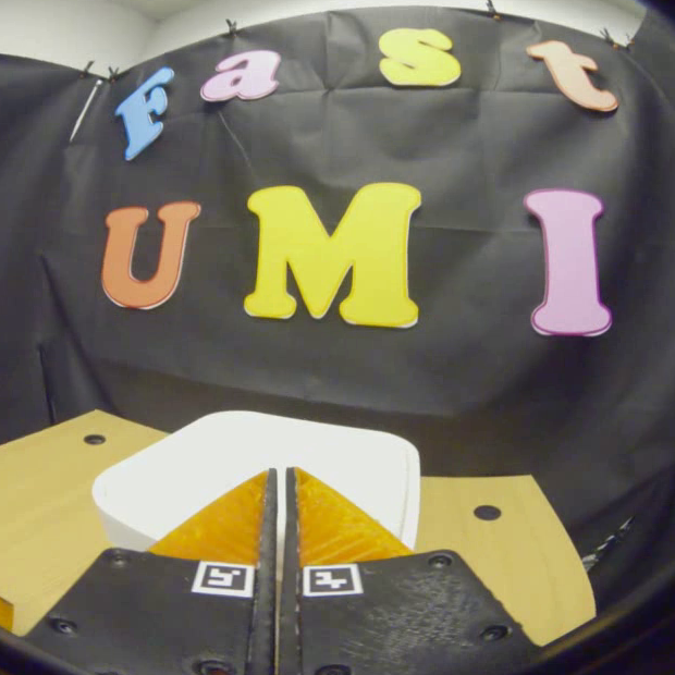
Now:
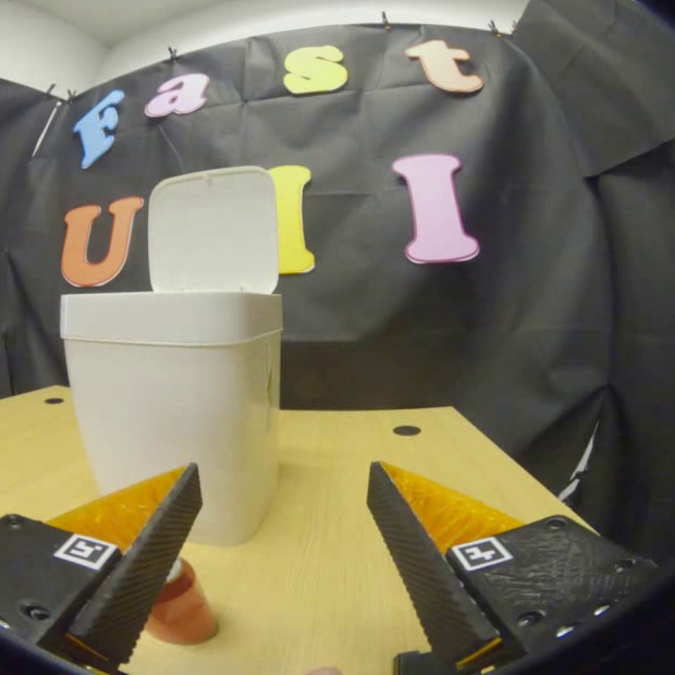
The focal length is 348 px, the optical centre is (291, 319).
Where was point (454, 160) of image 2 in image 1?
[596, 203]
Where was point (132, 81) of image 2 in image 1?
[184, 57]
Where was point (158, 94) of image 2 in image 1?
[216, 73]
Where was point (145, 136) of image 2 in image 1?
[201, 124]
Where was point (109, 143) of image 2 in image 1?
[157, 130]
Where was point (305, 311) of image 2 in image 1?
[400, 375]
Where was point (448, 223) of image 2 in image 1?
[583, 287]
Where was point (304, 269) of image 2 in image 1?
[404, 323]
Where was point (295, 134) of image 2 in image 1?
[396, 139]
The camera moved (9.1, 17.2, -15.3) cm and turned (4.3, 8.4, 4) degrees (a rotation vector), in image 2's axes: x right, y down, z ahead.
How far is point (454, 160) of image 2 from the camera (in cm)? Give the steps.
In image 1: (596, 203)
Lens distortion: too large to triangulate
Depth ≈ 67.1 cm
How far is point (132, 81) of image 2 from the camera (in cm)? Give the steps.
In image 1: (184, 57)
Lens distortion: too large to triangulate
Depth ≈ 93.3 cm
